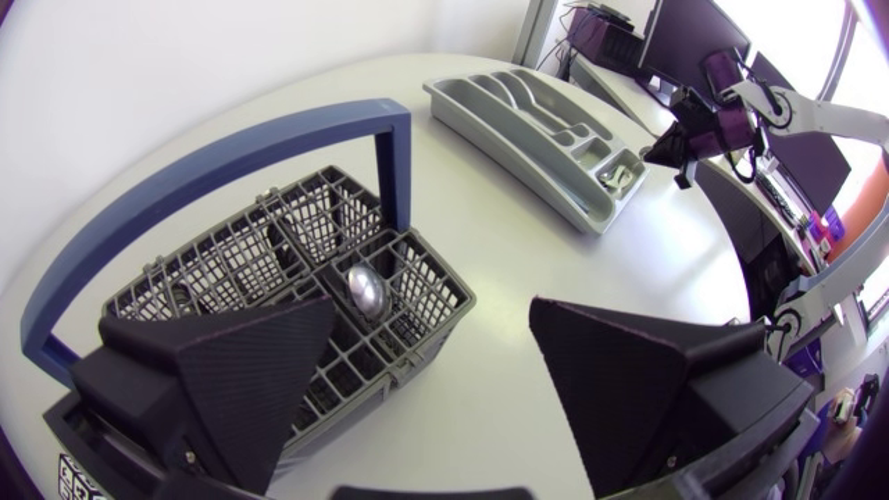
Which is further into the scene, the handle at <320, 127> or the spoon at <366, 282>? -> The spoon
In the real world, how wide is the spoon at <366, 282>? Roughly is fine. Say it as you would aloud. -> Seventeen millimetres
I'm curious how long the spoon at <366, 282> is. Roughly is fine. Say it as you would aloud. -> Twenty-eight millimetres
